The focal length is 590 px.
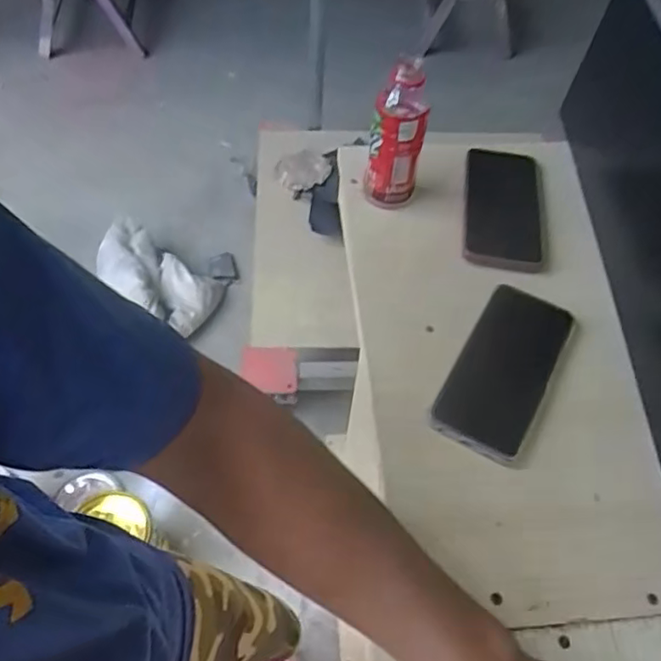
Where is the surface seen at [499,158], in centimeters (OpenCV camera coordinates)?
(19.6, -20.0, 68.6)

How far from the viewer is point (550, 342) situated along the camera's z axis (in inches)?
20.86

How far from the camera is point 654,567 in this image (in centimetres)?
41.9

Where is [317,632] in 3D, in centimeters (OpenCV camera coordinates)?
(-2.7, 61.2, 119.9)

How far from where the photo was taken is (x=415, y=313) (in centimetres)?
53.4

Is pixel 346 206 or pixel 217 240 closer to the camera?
pixel 346 206

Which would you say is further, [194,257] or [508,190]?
[194,257]

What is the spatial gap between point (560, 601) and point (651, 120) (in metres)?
0.762

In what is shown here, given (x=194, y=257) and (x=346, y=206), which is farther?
(x=194, y=257)

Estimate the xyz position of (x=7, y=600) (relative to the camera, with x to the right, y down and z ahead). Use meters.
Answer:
(-0.127, 0.106, 0.232)

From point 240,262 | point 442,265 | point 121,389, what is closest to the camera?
point 121,389

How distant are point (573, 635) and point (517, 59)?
6.867 ft

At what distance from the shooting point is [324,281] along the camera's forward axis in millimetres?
1412

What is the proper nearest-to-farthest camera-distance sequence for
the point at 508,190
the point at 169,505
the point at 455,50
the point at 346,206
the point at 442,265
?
the point at 442,265 < the point at 346,206 < the point at 508,190 < the point at 169,505 < the point at 455,50

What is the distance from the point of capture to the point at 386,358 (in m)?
0.511

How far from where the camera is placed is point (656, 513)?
443 mm

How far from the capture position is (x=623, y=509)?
447 mm

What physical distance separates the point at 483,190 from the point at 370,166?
22.1 cm

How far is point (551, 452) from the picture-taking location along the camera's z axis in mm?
465

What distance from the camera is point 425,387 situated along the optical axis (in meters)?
0.487

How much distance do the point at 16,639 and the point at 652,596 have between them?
0.392m

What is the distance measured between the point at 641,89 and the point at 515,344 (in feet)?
1.747

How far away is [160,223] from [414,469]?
1527 millimetres
